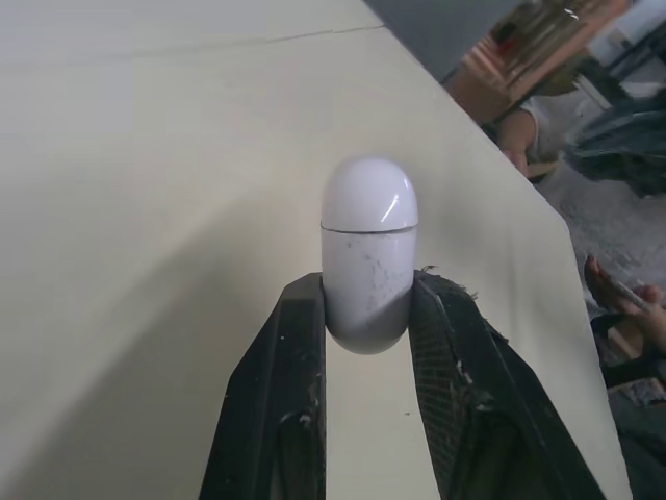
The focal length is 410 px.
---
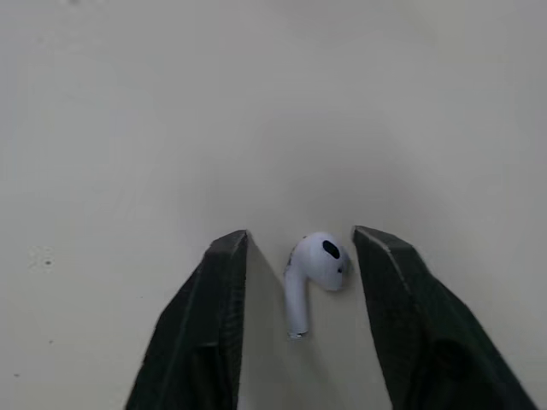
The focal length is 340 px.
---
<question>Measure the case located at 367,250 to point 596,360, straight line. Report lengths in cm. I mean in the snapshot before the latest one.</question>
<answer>38.7</answer>
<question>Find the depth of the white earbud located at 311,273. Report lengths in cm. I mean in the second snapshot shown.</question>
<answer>10.0</answer>
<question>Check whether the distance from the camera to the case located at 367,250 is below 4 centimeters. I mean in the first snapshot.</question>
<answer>no</answer>
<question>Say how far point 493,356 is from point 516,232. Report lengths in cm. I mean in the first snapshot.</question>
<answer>43.2</answer>
